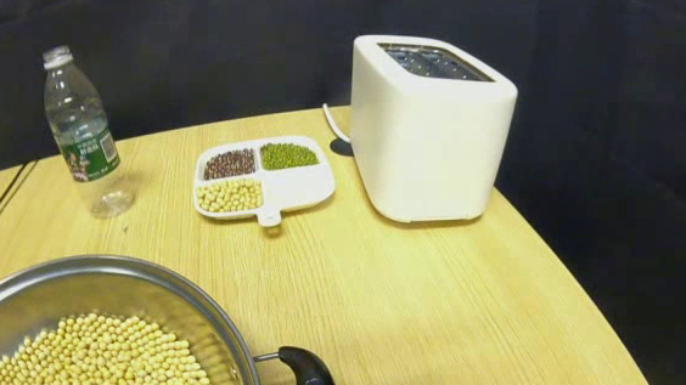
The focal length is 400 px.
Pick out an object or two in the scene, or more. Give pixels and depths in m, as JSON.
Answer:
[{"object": "toaster", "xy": [432, 125], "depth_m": 0.291}, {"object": "counter", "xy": [456, 313], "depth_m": 0.280}, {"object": "bottle", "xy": [79, 131], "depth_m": 0.320}, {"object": "pot", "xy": [79, 374], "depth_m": 0.205}]

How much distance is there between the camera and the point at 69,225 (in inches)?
14.49

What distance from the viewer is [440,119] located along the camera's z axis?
0.943 feet

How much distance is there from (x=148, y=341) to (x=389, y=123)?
0.264m

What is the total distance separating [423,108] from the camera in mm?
283

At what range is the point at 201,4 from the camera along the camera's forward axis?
50.2 cm

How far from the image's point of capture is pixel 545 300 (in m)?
0.289

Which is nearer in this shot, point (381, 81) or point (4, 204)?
point (381, 81)

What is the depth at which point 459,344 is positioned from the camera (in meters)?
0.256

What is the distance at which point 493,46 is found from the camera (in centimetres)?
65.9

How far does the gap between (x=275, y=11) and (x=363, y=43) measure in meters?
0.244

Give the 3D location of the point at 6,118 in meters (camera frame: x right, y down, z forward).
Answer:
(-0.569, -0.174, 0.482)

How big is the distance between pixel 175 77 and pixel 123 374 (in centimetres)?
51.1

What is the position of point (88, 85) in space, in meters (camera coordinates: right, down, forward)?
(-0.246, -0.131, 0.317)

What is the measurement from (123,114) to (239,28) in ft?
0.814

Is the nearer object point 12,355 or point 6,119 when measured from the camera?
point 12,355

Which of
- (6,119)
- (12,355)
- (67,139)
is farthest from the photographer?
(6,119)

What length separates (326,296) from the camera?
29.6 cm
